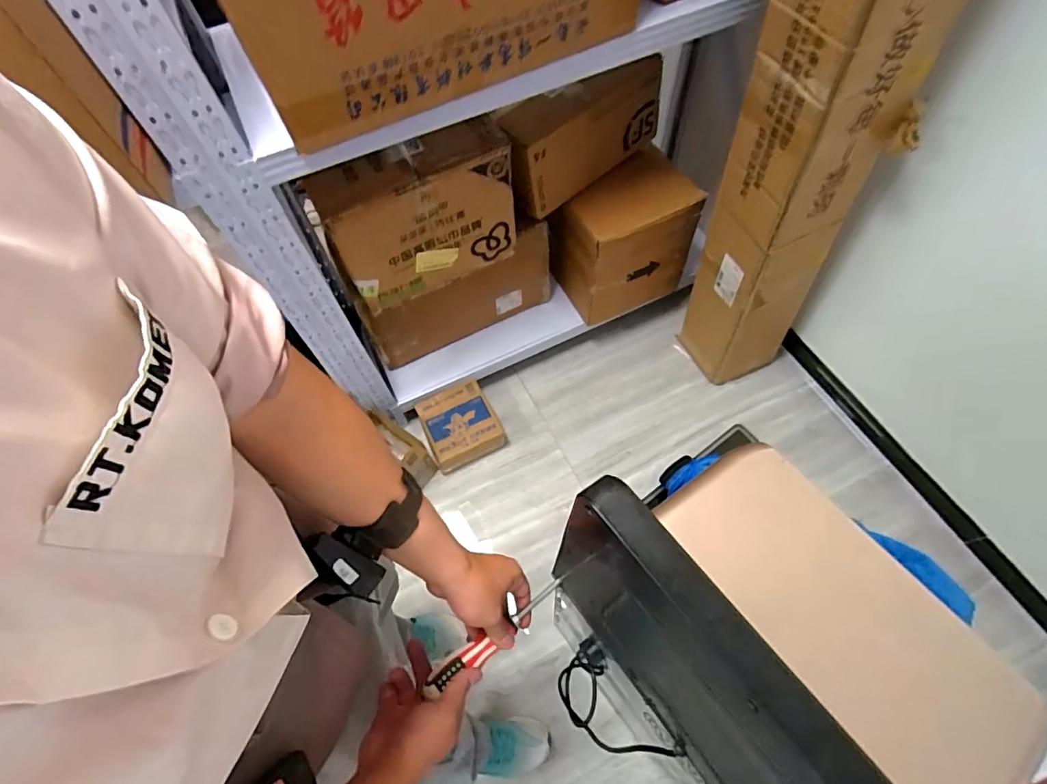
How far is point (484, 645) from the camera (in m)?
0.546
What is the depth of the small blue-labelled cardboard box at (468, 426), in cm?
150.4
